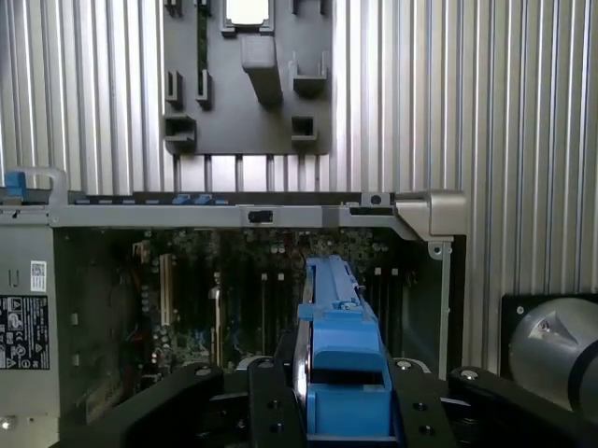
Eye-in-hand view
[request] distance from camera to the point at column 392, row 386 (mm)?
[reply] 93 mm
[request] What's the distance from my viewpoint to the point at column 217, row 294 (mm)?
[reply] 448 mm
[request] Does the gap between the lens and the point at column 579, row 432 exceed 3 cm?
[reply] yes
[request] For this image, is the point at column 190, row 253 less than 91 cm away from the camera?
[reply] yes
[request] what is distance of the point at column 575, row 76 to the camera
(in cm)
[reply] 46 cm
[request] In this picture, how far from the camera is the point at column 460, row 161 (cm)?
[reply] 46 cm
